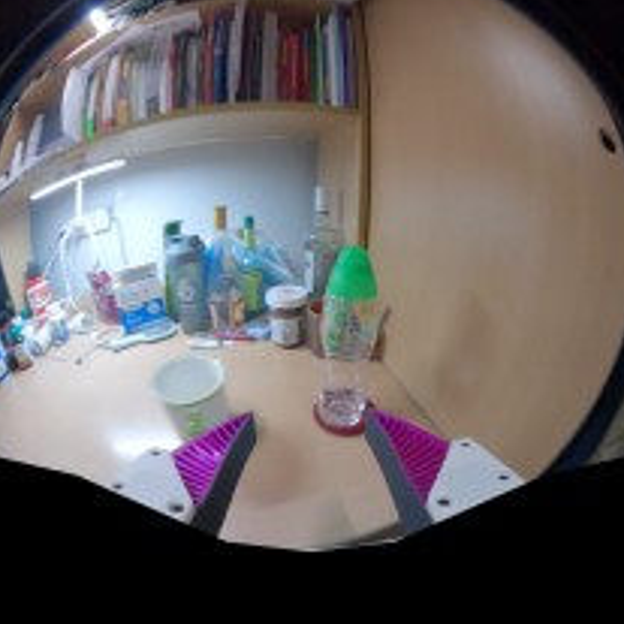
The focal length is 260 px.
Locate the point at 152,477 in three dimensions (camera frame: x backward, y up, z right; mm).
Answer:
(-71, -64, -61)

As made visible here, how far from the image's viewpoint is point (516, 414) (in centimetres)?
19.5

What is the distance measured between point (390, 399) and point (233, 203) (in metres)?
0.673

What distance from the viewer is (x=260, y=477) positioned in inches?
10.35

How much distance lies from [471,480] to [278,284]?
1.884 ft

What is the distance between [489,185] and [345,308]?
0.685 ft

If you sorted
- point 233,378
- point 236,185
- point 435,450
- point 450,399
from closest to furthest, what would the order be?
1. point 435,450
2. point 450,399
3. point 233,378
4. point 236,185

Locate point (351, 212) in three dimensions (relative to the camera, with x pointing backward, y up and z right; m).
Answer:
(-0.484, 0.193, 0.076)

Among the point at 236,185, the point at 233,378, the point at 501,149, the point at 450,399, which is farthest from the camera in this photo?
the point at 236,185

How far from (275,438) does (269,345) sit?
238 mm

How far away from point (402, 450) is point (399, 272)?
13.29 inches

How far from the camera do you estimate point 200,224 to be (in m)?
0.717

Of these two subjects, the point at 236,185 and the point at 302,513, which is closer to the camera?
the point at 302,513

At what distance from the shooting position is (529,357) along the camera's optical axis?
18.6cm

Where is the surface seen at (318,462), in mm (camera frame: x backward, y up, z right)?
(-288, -186, 8)

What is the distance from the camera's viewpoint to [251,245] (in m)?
0.558

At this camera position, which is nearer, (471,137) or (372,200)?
(471,137)

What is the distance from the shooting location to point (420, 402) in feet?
1.219

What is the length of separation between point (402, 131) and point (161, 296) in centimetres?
60.6

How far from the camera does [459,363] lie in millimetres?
289

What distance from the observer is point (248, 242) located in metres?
0.552

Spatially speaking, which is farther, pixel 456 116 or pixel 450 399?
pixel 450 399

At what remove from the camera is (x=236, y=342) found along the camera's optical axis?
21.15 inches
